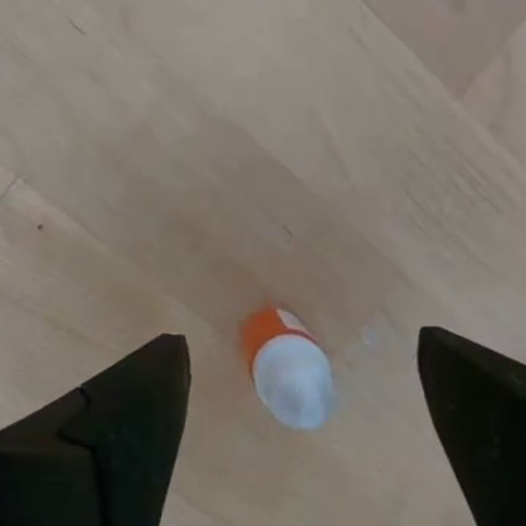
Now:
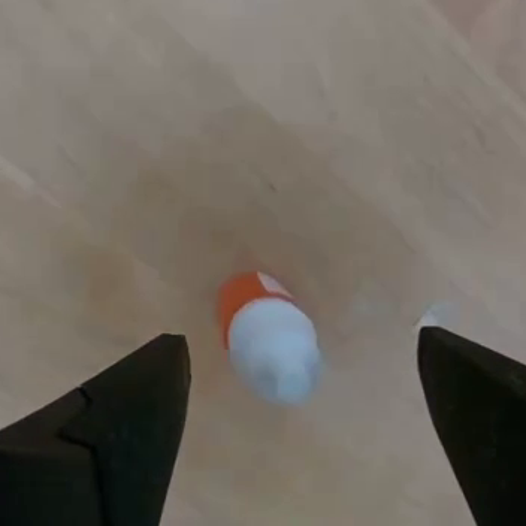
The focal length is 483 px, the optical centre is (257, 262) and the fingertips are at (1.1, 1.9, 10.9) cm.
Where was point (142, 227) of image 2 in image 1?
[174, 268]
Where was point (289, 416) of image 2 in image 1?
[306, 441]
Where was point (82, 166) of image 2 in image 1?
[122, 214]
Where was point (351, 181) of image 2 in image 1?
[357, 224]
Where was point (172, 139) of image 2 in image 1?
[199, 189]
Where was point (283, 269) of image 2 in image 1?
[297, 304]
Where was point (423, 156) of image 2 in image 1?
[422, 202]
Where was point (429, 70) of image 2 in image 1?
[427, 128]
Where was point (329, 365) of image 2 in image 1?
[340, 392]
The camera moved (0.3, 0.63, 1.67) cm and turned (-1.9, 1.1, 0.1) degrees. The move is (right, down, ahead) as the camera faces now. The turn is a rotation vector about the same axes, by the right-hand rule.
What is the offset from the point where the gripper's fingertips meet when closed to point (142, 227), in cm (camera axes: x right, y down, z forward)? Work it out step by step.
Match in image 1: (174, 268)
Lens distortion: small
Without the rotation = (174, 268) rotated by (1.9, -1.1, -0.1) degrees = (164, 252)
Parallax in y = 252 - 227 = 25 px
Pixels from centre = 252 - 262 = -10 px
Depth = (focal length · move down - pixels from centre · move ahead) / parallax = (483 · 0.63 - (-10) · 1.67) / 25 = (304.29 - (-16.7)) / 25 = 320.99 / 25 = 12.8 cm
Right of the camera = (x - centre x) · depth / focal length = (142 - 257) · 12.8 / 483 = -3.0 cm
Down from the camera = (y - centre y) · depth / focal length = (227 - 262) · 12.8 / 483 = -0.9 cm
From the fingertips = (right, down, depth) - fingertips = (-3.0, -0.9, 12.8) - (1.1, 1.9, 10.9) = (-4.1, -2.8, 1.9) cm
If I closed now, would that point be between the fingertips? no
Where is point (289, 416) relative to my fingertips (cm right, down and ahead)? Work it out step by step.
Match in image 1: (306, 441)
Lens distortion: small
Without the rotation = (306, 441) rotated by (1.9, -1.1, -0.1) degrees = (296, 423)
Parallax in x = 296 - 289 = 7 px, too small to triangulate
Depth by eye ≈ 14.5 cm
Right of the camera = (x - centre x) · depth / focal length = (289 - 257) · 14.5 / 483 = 1.0 cm
Down from the camera = (y - centre y) · depth / focal length = (416 - 262) · 14.5 / 483 = 4.6 cm
From the fingertips = (right, down, depth) - fingertips = (1.0, 4.6, 14.5) - (1.1, 1.9, 10.9) = (-0.1, 2.7, 3.6) cm
If I closed now, would that point be between the fingertips? no
